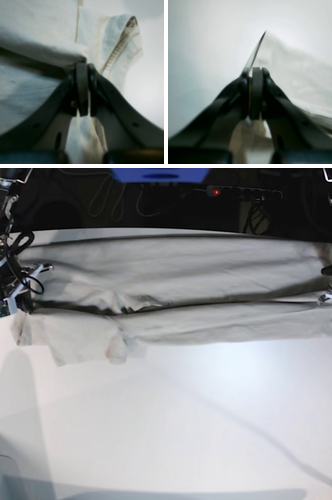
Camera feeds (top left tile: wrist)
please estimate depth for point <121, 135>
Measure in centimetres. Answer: Estimated at 6.0 cm.
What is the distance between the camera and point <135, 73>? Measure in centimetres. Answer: 15.2 cm from the camera.
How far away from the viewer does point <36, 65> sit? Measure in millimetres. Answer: Close to 132 mm.
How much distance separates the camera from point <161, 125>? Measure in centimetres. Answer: Estimated at 14.4 cm.
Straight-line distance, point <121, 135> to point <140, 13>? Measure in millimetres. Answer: Best guess: 174 mm.
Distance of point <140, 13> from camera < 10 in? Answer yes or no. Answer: yes
